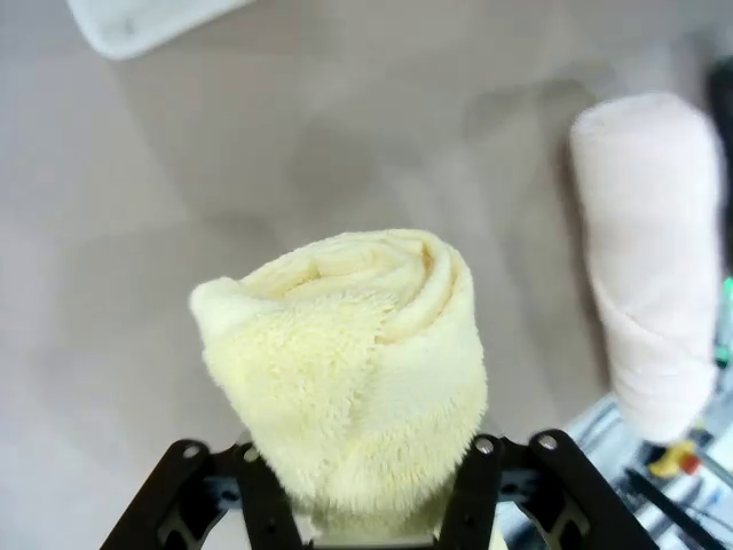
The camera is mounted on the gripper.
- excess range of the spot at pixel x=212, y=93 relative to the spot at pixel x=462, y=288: 4.4 cm
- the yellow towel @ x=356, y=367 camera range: 9.2 cm
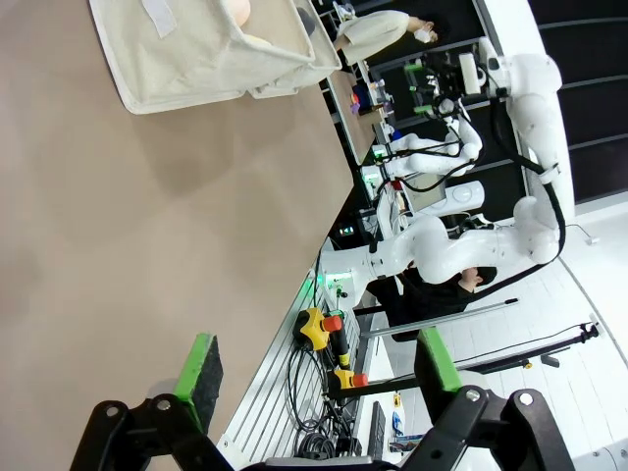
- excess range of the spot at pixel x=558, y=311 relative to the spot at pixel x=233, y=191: 227.5 cm
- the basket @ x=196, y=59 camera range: 27.0 cm
